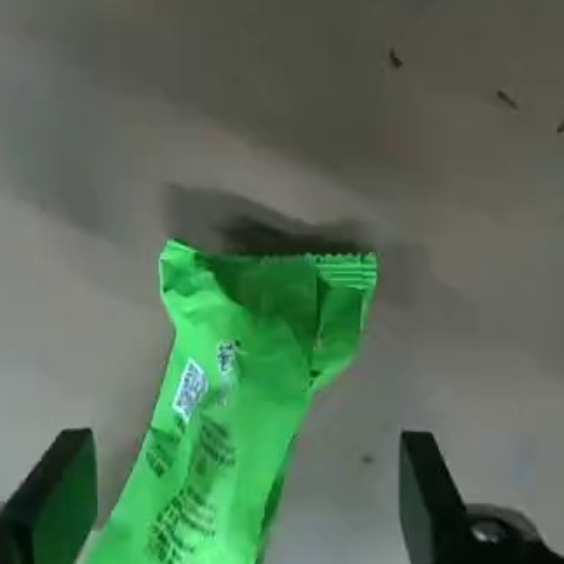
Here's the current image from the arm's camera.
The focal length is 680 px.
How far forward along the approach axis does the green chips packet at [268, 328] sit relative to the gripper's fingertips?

Roughly 20 millimetres ahead of the tips.

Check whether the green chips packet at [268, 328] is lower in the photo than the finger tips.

No.

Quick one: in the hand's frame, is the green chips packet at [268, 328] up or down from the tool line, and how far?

It's 23 millimetres up in the gripper's frame.

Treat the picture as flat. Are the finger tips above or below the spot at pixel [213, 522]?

The finger tips appear above the spot at pixel [213, 522] in the picture.

